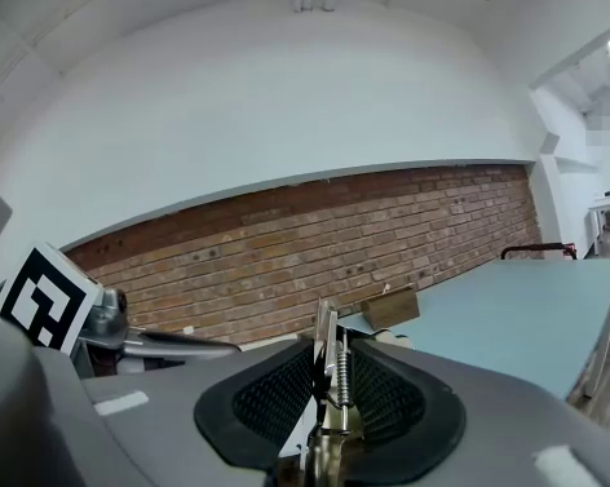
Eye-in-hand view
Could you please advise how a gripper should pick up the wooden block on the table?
Grip it firmly by opposite sides.
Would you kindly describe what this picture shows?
A wide-angle view from a gripper shows a pale blue table with a wooden block on it, a brick and white wall behind, and a black-and-white marker on the left.
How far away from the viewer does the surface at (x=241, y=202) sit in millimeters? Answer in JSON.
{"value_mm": 870}
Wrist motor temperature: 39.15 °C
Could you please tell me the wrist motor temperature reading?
The wrist motor temperature is 39.15 °C.
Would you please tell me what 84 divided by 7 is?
It is 12.
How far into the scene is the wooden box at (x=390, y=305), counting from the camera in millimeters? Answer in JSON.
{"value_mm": 622}
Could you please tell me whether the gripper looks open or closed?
It looks closed.
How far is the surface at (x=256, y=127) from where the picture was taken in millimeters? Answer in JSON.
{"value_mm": 752}
